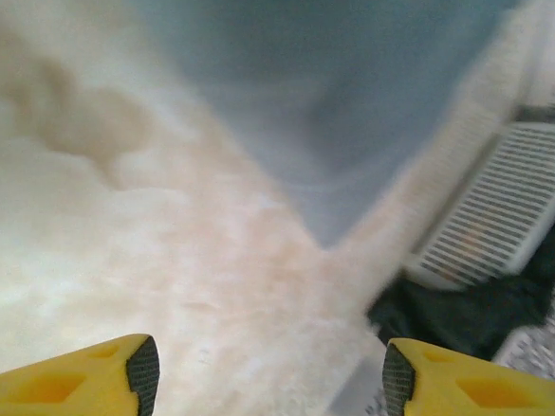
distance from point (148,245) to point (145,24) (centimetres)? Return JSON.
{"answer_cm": 8.2}

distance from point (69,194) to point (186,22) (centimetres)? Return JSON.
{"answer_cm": 6.6}

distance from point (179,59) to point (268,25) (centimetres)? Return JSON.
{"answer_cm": 4.1}

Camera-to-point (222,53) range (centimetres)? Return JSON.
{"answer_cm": 13.4}

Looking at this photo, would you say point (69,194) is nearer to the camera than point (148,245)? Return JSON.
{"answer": true}

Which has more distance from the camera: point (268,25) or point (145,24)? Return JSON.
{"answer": "point (268,25)"}

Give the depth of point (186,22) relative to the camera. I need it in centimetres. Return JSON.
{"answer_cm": 11.9}

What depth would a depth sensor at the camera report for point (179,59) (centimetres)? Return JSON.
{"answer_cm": 12.3}

